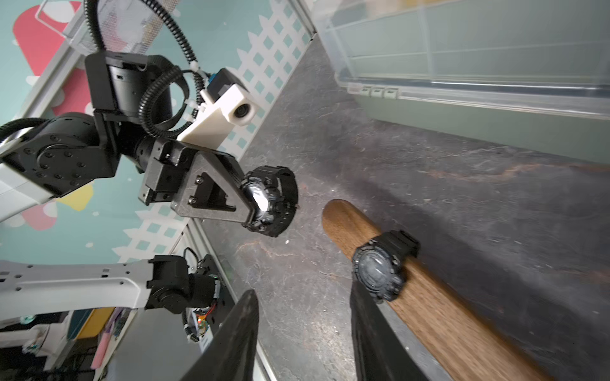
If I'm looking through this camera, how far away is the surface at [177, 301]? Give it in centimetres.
I'd say 40.2 cm.
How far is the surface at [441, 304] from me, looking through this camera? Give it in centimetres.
Estimated at 18.5 cm.
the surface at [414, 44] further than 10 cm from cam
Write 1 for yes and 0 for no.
1
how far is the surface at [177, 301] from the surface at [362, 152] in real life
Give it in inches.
Around 17.2 in, point to point.
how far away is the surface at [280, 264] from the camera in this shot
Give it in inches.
The camera is 16.5 in from the surface at [280, 264].
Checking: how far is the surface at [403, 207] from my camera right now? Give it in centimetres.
32.0 cm from the camera.
